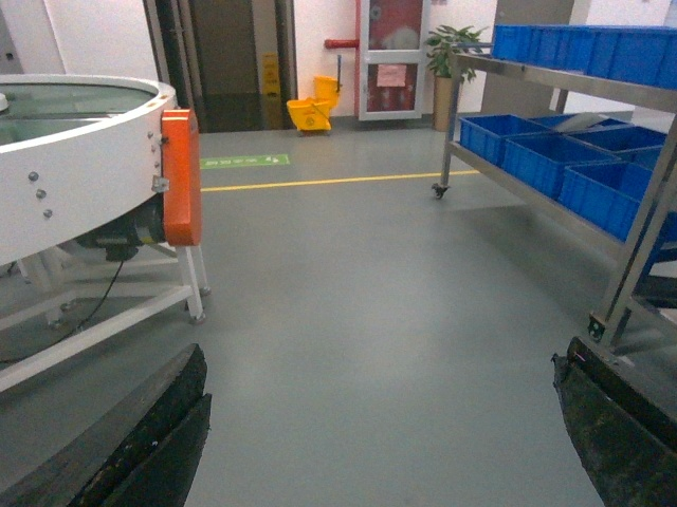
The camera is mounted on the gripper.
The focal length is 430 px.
So is the spot at pixel [90, 336] further from the camera than 0.7m, would you say?
A: Yes B: No
A
Please report how much more distance separates the camera from the spot at pixel [546, 53] than from the spot at pixel [650, 392].
A: 1.1m B: 1.9m
B
Pick the nearer of the spot at pixel [181, 419] and the spot at pixel [142, 243].
A: the spot at pixel [142, 243] B: the spot at pixel [181, 419]
B
